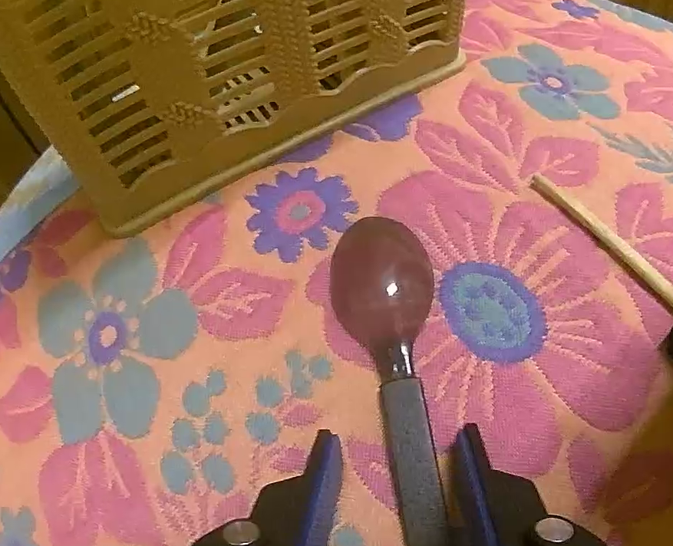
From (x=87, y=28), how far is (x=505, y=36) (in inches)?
8.17

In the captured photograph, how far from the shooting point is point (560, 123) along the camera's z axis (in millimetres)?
183

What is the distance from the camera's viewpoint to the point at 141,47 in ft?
0.425

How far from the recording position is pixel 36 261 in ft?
0.610

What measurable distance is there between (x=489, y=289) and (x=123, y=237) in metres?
0.144

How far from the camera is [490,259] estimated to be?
15.1cm

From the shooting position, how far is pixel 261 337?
5.83 inches

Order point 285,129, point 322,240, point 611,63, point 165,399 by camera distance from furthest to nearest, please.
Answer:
point 611,63 → point 285,129 → point 322,240 → point 165,399

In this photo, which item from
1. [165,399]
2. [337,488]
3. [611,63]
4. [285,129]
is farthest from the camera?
[611,63]

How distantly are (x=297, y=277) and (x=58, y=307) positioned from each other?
102 mm

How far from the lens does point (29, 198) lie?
0.700 ft

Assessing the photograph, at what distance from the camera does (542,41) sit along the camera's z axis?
0.222m

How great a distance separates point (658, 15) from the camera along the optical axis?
635 millimetres

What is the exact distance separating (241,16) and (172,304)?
10.1 cm

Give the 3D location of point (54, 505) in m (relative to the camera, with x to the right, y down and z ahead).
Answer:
(-0.100, 0.074, 0.126)

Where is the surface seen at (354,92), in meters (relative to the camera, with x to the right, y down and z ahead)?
(0.006, -0.077, 0.190)

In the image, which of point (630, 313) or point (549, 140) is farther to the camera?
point (549, 140)

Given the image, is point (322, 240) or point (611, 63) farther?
point (611, 63)

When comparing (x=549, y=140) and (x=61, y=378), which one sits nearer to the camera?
(x=61, y=378)

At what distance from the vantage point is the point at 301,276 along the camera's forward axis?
158 mm

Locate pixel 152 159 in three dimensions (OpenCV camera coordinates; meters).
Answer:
(-0.070, -0.044, 0.166)

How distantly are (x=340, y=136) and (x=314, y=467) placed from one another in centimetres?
13.7

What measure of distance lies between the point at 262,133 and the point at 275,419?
0.362 ft
